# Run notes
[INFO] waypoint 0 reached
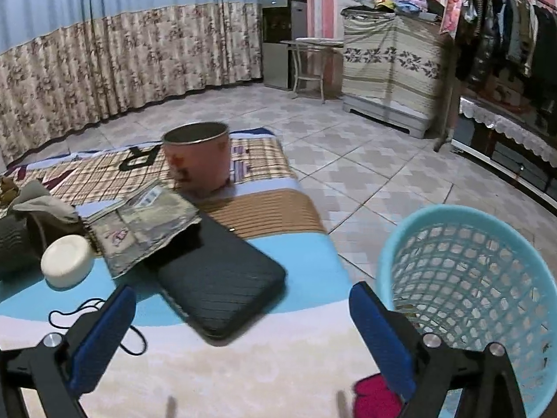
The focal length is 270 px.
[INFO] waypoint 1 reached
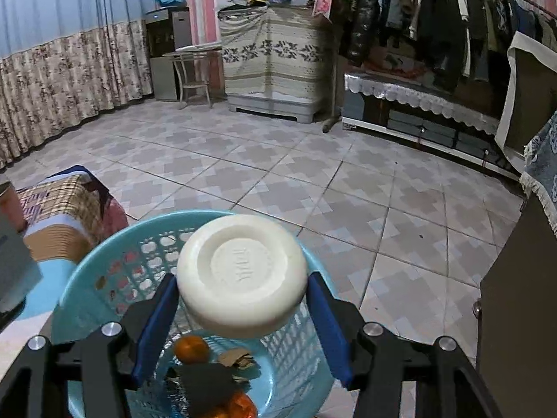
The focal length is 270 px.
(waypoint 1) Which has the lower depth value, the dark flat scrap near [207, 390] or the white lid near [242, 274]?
The white lid sits closer.
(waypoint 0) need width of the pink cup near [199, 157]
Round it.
Roughly 7 cm.
